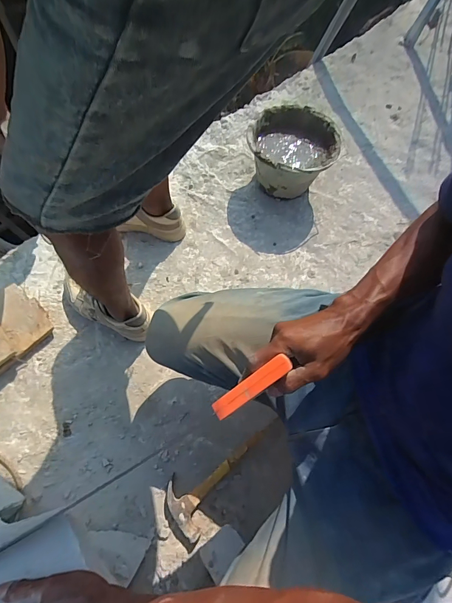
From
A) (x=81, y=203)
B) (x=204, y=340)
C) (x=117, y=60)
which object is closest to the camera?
(x=117, y=60)

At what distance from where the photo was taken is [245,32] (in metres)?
0.230

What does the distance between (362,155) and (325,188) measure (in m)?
0.188

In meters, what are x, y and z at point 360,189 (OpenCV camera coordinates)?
(0.410, -0.341, 1.052)

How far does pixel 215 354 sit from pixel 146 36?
0.442 metres

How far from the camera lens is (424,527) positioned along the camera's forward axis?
43.4cm

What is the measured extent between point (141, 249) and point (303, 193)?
50.1 cm

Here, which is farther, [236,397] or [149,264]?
[149,264]

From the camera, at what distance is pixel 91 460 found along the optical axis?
727 mm

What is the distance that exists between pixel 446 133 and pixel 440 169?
0.162m

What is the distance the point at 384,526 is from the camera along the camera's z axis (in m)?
0.446

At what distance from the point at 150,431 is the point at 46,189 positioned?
558 millimetres

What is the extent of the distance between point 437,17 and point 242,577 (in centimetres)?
189.8

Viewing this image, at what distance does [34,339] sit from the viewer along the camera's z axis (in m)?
0.796

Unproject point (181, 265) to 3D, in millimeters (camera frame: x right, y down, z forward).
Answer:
(-119, -95, 923)

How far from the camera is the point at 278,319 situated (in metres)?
0.553

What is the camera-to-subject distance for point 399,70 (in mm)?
1275

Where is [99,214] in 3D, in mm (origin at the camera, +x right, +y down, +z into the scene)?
(-151, -104, 413)

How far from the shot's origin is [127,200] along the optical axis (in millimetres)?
401

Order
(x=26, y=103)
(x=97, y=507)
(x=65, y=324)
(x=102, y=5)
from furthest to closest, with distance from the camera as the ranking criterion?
1. (x=65, y=324)
2. (x=97, y=507)
3. (x=26, y=103)
4. (x=102, y=5)

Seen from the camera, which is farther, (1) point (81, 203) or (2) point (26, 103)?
(1) point (81, 203)

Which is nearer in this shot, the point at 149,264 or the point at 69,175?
the point at 69,175

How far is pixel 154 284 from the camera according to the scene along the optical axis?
2.957 feet
